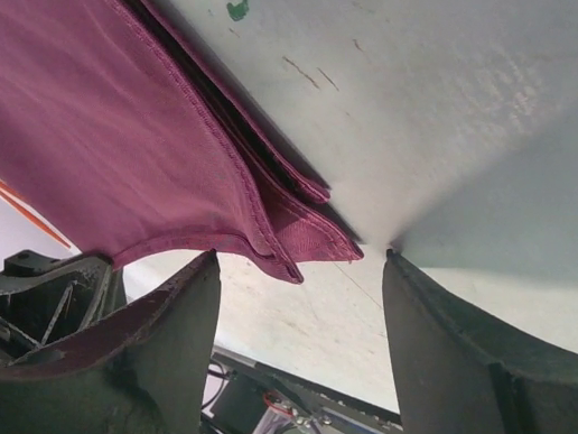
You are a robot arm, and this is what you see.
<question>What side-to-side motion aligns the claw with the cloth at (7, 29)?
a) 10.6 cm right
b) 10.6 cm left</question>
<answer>b)</answer>
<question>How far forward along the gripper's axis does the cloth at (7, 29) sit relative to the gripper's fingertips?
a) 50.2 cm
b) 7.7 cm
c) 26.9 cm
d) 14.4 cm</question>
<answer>b)</answer>
